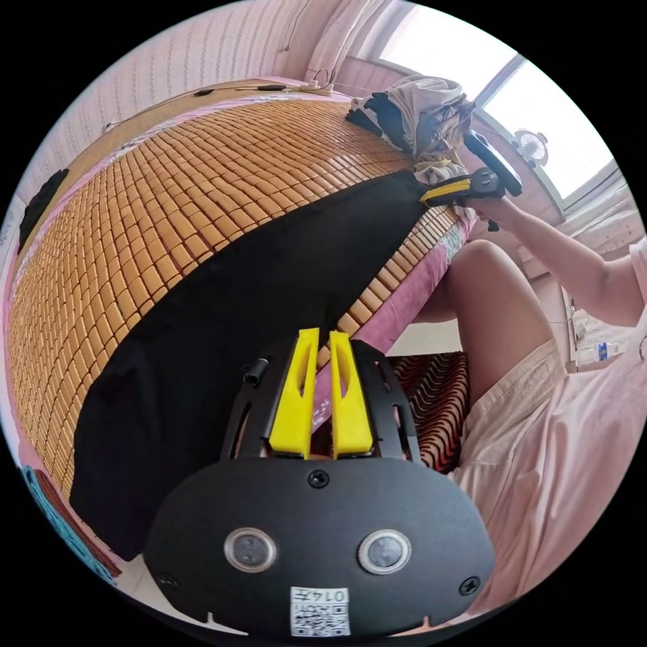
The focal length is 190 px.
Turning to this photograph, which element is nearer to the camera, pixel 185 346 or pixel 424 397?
pixel 185 346

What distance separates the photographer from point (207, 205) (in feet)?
0.661

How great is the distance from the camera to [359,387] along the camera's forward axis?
0.271 ft

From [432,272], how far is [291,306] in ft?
0.828

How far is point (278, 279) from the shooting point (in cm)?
19.1

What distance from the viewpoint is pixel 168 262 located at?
170mm

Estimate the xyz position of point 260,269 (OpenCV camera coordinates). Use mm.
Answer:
(-70, -65, 188)

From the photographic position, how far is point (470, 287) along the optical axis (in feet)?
0.934

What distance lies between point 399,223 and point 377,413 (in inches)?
12.17

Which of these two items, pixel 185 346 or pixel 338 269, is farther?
pixel 338 269

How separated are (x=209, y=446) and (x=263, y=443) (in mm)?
131

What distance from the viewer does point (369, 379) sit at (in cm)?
8.7

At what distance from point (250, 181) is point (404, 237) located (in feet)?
0.860

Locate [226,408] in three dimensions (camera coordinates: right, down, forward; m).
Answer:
(-0.090, 0.070, 0.150)

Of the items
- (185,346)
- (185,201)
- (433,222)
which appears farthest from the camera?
(433,222)

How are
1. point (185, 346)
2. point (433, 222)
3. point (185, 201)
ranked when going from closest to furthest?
point (185, 346) → point (185, 201) → point (433, 222)

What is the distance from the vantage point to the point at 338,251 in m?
0.222

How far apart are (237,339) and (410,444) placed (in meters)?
0.159

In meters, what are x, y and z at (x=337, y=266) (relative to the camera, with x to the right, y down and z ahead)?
(0.013, -0.075, 0.217)

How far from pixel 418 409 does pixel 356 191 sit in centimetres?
37.0

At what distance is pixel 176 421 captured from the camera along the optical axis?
0.430ft

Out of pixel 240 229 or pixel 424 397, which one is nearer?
pixel 240 229

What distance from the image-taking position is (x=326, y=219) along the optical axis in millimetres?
231
